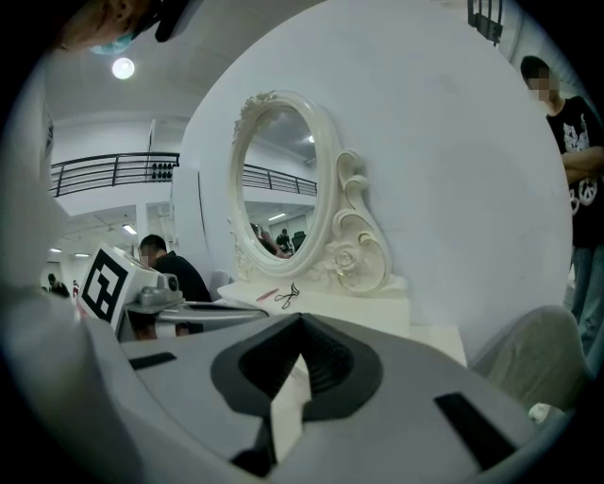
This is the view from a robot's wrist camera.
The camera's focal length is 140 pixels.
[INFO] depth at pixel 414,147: 21.7 cm
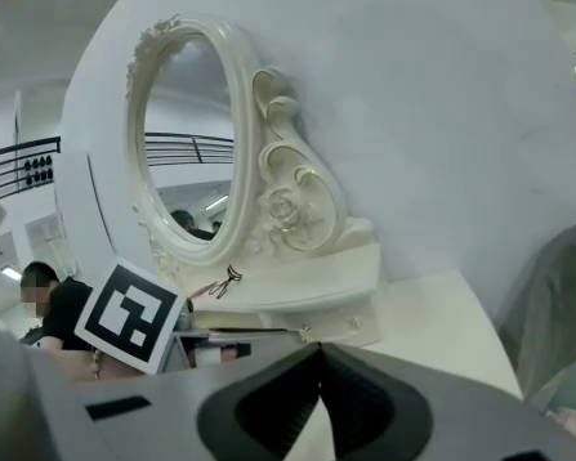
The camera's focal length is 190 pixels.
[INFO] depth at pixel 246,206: 35.5 cm
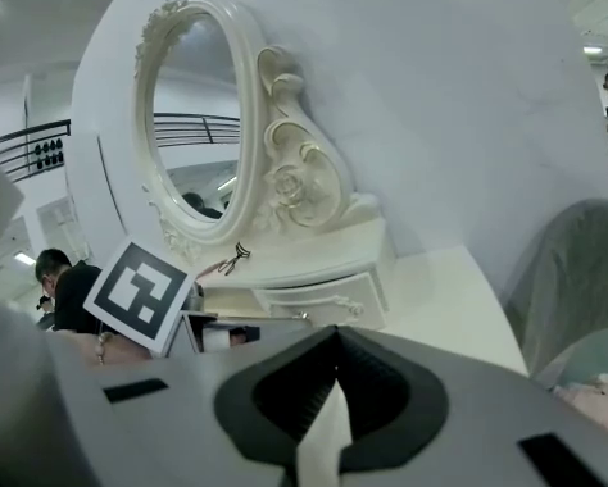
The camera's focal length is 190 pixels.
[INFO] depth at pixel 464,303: 17.0 cm
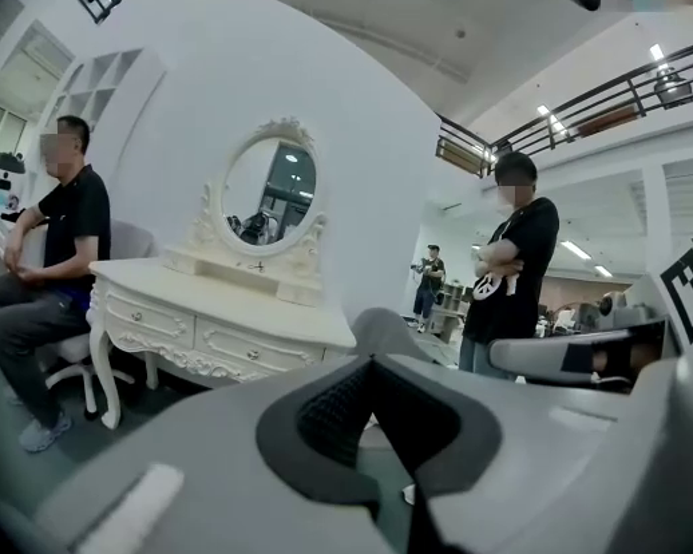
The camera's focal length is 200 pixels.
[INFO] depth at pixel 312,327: 67.5 cm
